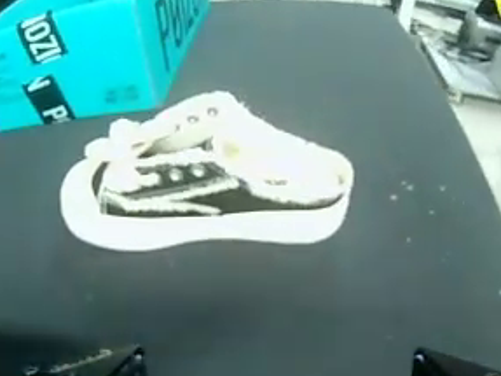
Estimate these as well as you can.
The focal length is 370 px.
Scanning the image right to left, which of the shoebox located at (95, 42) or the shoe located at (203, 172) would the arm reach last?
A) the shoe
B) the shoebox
B) the shoebox
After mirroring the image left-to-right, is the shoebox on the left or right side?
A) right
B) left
A) right
